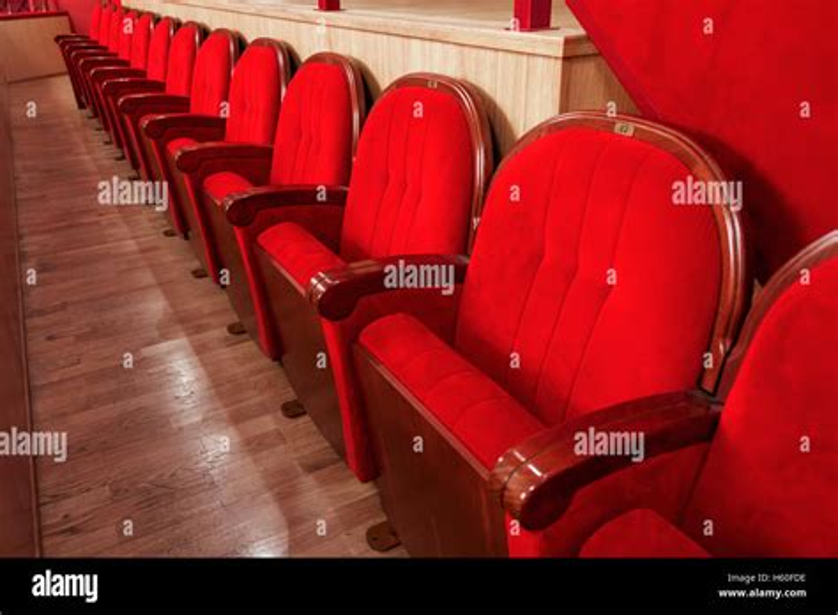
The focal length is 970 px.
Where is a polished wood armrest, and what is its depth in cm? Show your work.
Location: (570, 470)
Edges: (495, 495), (716, 400)
Size in pixels = sqrt((716 - 495)^2 + (495 - 400)^2) = 241 px
Actual size ≈ 39.3 cm
Depth = focal length * actual size / size in pixels = 970 * 39.3 / 241 = 158.2 cm
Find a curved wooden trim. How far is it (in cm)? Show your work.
Location: (722, 218)
Edges: (594, 112), (743, 317)
Size in pixels = sqrt((743 - 594)^2 + (317 - 112)^2) = 253 px
Actual size ≈ 44.4 cm
Depth = focal length * actual size / size in pixels = 970 * 44.4 / 253 = 170.2 cm
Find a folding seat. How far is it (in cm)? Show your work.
Location: (545, 322)
Edges: (368, 538), (700, 152)
Size in pixels = sqrt((700 - 368)^2 + (538 - 152)^2) = 509 px
Actual size ≈ 100.6 cm
Depth = focal length * actual size / size in pixels = 970 * 100.6 / 509 = 191.7 cm
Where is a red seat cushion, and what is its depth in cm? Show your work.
Location: (449, 387)
Edges: (373, 322), (517, 442)
Size in pixels = sqrt((517 - 373)^2 + (442 - 322)^2) = 187 px
Actual size ≈ 36.0 cm
Depth = focal length * actual size / size in pixels = 970 * 36.0 / 187 = 186.7 cm
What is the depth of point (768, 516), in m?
1.640
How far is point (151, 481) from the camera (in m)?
2.718
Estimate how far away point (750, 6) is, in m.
1.843
